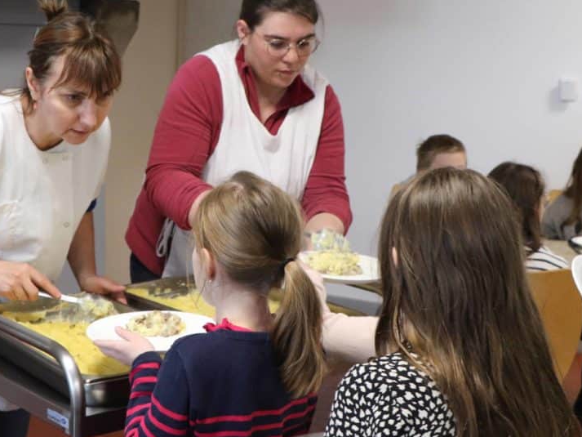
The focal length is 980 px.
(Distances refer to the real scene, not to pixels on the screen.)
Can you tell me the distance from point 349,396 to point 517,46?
152 inches

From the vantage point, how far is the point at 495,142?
193 inches

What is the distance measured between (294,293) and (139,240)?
1028mm

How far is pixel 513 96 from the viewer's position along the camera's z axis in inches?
191

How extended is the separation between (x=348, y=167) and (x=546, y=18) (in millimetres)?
1252

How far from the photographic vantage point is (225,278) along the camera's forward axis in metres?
1.58

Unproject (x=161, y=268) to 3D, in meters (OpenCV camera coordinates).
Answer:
(-0.33, 0.13, 2.49)

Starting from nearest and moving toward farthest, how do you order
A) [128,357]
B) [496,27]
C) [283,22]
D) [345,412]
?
[345,412] < [128,357] < [283,22] < [496,27]

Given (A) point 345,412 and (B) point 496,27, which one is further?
(B) point 496,27

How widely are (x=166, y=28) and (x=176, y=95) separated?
2651 millimetres

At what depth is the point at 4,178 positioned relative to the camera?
1985 mm

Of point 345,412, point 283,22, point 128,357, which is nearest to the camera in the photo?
point 345,412

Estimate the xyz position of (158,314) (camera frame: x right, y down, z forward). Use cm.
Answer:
(-25, 18, 182)

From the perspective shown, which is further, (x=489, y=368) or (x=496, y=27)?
(x=496, y=27)

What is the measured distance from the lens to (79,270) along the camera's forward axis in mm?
2294

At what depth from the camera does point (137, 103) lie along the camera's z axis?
185 inches

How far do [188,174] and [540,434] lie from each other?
1.19 meters

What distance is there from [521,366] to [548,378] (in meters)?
0.06

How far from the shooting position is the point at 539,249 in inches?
110

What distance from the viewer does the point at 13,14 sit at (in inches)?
128

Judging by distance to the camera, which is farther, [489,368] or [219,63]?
[219,63]

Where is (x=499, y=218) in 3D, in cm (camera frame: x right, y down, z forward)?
(29, 0, 135)

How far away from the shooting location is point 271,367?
153 centimetres
